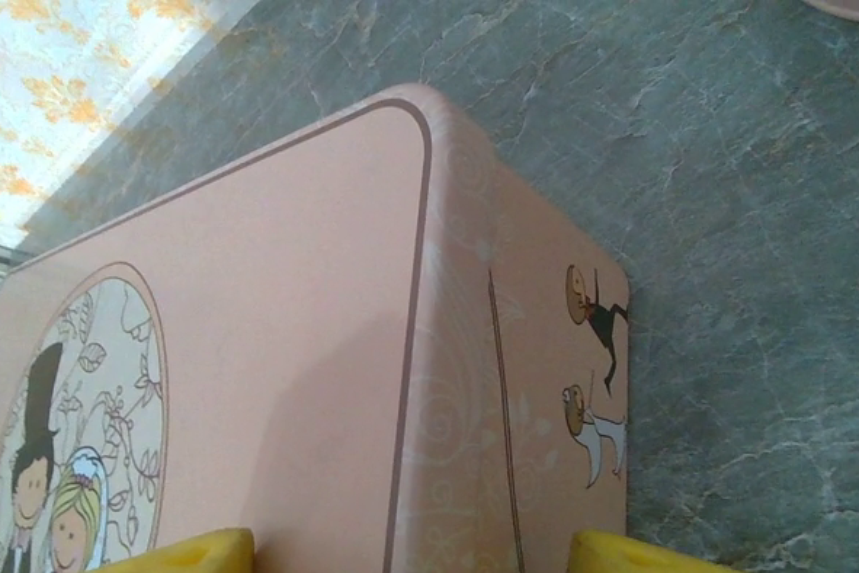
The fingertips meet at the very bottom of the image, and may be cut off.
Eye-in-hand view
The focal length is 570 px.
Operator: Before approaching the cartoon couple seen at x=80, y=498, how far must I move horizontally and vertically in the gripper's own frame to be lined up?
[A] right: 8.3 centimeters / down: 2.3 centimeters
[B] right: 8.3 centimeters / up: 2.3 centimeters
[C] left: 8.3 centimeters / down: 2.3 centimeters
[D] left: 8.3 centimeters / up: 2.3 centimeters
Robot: [C] left: 8.3 centimeters / down: 2.3 centimeters
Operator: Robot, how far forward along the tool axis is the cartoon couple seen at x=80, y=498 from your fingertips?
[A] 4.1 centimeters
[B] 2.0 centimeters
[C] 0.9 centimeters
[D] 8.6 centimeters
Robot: [A] 4.1 centimeters
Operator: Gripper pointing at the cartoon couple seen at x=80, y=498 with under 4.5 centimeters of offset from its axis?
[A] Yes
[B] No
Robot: [B] No
